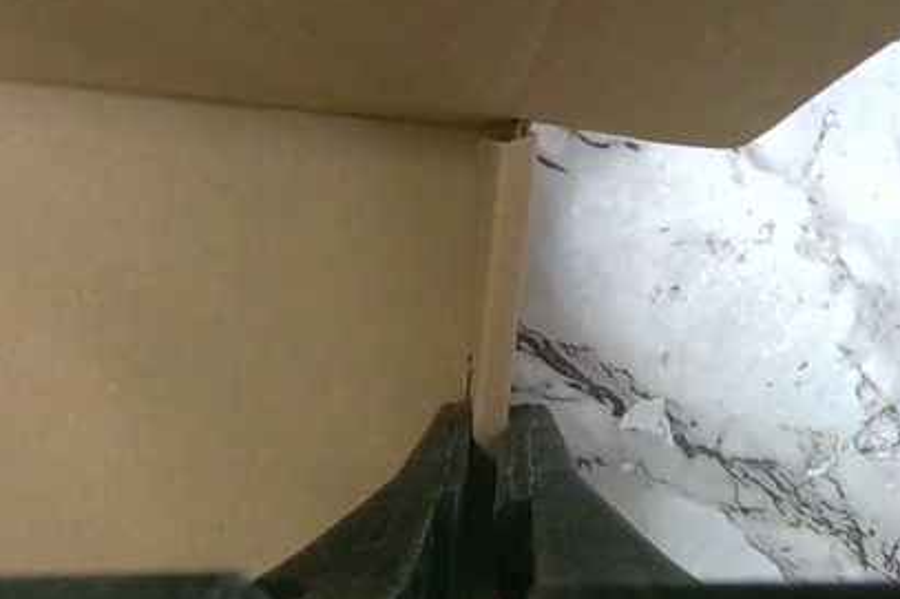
(1) From the fingertips, how far forward (along the gripper axis) is the box seen at x=186, y=54? Tell me briefly.
Solution: Approximately 1.7 cm.
(2) For alignment with the box seen at x=186, y=54, would you move the gripper left or right? Answer in a sentence.
Solution: For the box seen at x=186, y=54, it's left.
